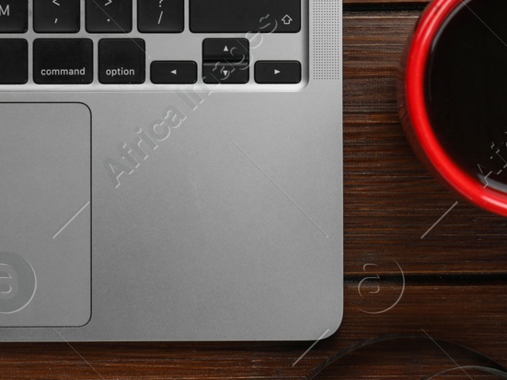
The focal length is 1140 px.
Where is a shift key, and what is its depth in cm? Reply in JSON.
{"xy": [246, 10], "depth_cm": 41.2}
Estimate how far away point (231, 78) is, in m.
0.412
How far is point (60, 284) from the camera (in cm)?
41.4
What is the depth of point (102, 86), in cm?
41.1
